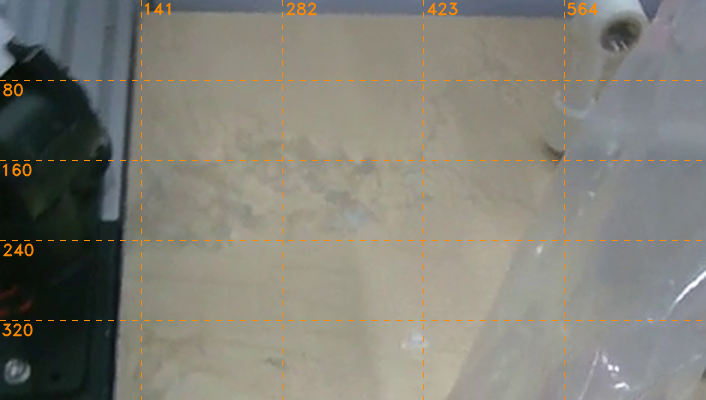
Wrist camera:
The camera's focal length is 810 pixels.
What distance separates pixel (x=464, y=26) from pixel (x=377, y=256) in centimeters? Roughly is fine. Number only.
27
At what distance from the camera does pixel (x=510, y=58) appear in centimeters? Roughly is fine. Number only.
72
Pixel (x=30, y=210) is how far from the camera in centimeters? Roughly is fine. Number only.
45
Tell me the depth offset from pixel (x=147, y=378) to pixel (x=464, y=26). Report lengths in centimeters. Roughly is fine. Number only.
24
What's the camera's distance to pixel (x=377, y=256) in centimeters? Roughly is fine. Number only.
57
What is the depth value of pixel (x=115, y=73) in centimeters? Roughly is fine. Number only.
68
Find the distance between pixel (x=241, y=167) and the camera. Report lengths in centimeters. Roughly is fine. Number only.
62
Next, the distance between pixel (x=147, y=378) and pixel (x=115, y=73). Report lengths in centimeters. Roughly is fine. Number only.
27
